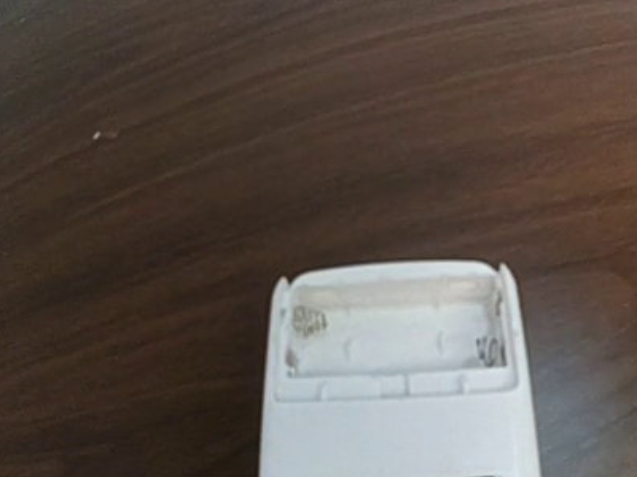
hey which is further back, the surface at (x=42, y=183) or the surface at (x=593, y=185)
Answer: surface at (x=42, y=183)
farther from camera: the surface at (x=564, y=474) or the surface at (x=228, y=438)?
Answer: surface at (x=228, y=438)
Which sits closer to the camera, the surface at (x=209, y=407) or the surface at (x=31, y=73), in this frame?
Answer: surface at (x=209, y=407)
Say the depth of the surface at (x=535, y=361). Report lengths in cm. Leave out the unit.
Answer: 13.7
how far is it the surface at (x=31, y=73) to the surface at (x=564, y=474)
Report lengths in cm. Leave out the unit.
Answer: 31.5
